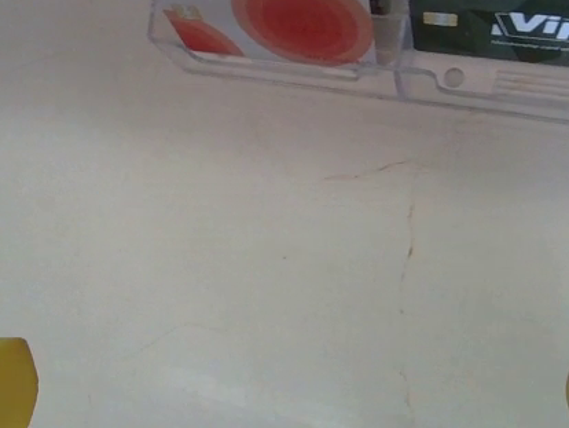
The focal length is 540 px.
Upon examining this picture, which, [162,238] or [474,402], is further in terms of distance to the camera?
[162,238]

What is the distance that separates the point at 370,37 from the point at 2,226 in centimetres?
20.4

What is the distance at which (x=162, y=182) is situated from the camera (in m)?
0.244

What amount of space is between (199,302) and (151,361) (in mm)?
37

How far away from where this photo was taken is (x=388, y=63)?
8.29 inches

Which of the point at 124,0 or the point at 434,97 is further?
the point at 124,0

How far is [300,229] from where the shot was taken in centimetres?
22.4

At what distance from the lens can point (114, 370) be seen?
25.5 cm

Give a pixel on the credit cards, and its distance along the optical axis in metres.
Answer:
(297, 14), 0.188 metres

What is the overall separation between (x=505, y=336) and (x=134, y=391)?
0.532 ft

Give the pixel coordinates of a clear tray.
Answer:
[544,95]

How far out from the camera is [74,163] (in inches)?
10.17

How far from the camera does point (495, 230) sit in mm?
201

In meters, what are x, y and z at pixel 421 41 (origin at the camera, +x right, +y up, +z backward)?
(0.051, 0.064, -0.196)

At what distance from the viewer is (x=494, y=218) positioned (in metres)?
0.201

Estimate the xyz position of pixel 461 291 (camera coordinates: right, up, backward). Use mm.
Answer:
(67, -29, -206)

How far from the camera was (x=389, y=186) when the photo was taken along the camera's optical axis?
212 millimetres

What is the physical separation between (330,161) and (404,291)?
0.059m

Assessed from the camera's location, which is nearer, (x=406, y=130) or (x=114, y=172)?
(x=406, y=130)
